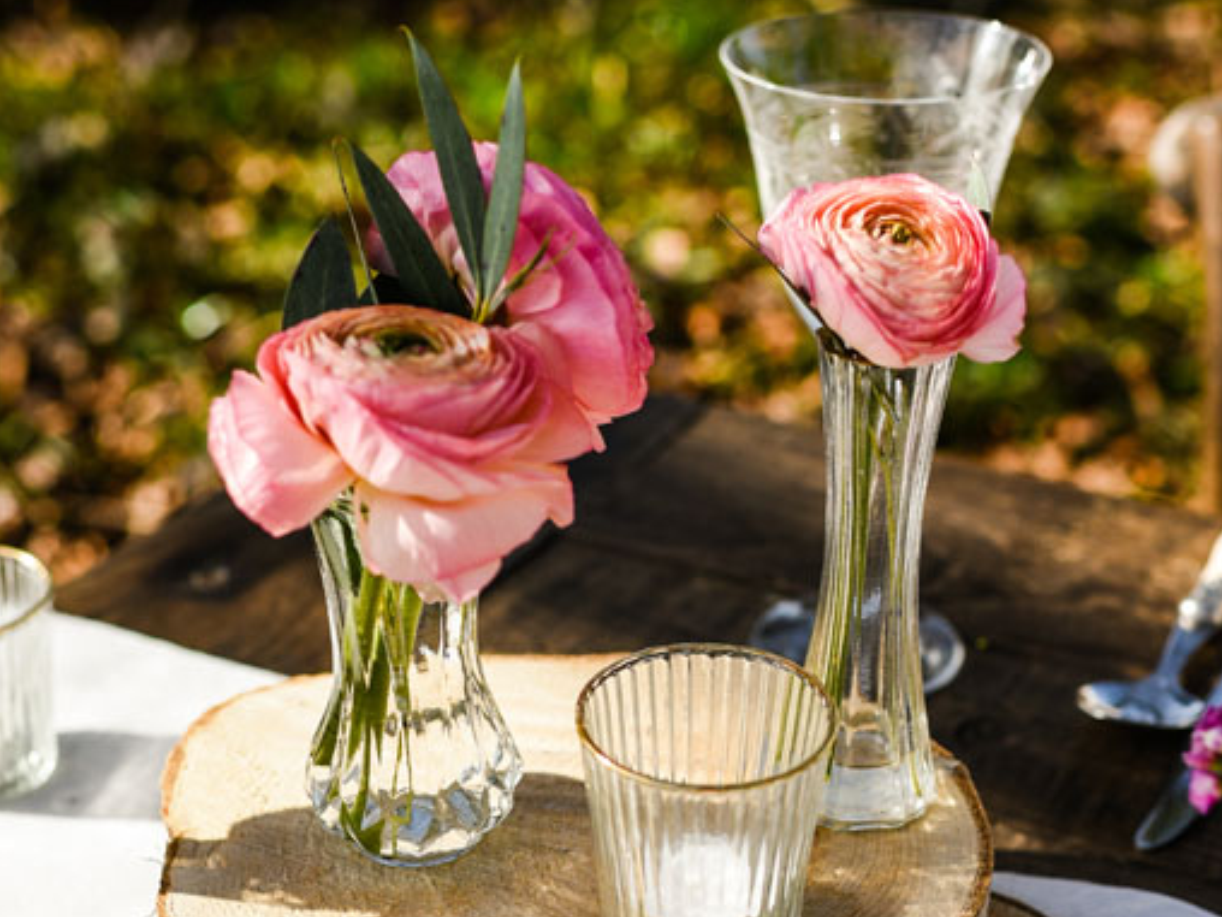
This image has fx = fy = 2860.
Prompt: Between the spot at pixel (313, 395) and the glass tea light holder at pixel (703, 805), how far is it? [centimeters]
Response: ~13.5 centimetres

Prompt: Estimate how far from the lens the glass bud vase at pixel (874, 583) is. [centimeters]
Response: ~77.3 centimetres

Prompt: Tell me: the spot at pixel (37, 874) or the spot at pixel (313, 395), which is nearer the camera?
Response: the spot at pixel (313, 395)

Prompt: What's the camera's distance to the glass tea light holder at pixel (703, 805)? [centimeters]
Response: ~68.9 centimetres

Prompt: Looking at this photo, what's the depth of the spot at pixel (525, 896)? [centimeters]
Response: ~75.7 centimetres

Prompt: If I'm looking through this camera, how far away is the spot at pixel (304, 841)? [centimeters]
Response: ~77.7 centimetres

